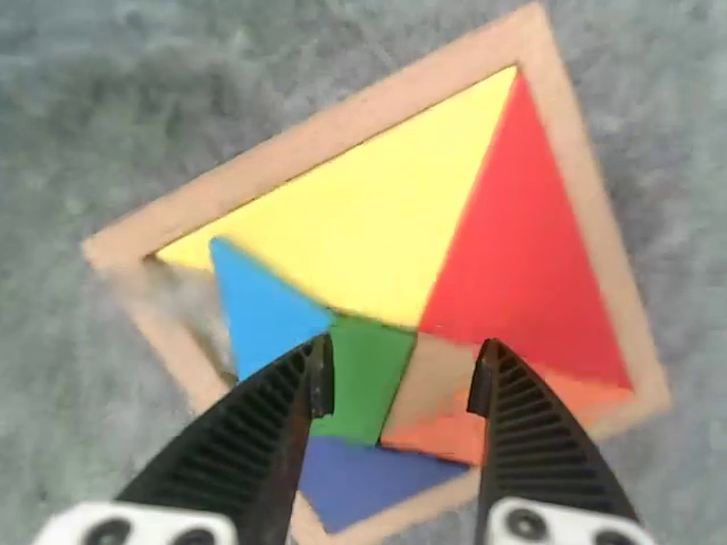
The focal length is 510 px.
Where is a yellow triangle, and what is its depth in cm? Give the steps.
Location: (357, 232)
Endpoints: (335, 159), (418, 319)
Span in pixels = √((418 − 335)² + (319 − 159)²) = 180 px
Real span ≈ 4.8 cm
Depth = focal length × real span ÷ span in pixels = 510 × 4.8 ÷ 180 = 13.6 cm
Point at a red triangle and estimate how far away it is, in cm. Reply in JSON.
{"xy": [516, 283], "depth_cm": 14.0}
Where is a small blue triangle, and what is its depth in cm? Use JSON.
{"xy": [274, 318], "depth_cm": 13.6}
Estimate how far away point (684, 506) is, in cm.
19.0
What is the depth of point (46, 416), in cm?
14.8
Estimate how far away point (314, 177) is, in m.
0.125
